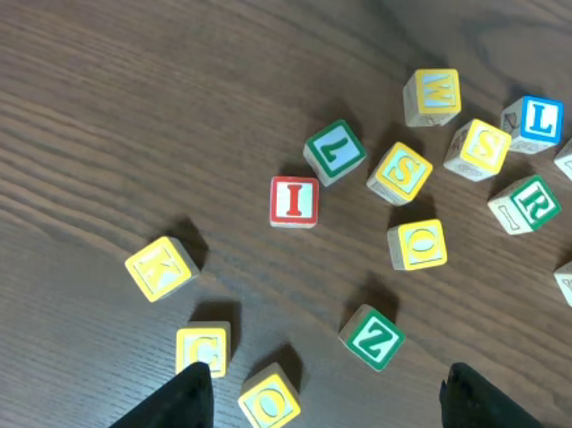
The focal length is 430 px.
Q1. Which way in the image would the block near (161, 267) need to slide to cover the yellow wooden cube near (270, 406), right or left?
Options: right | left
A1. right

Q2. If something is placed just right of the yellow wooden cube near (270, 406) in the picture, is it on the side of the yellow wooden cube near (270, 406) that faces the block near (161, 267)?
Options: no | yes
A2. no

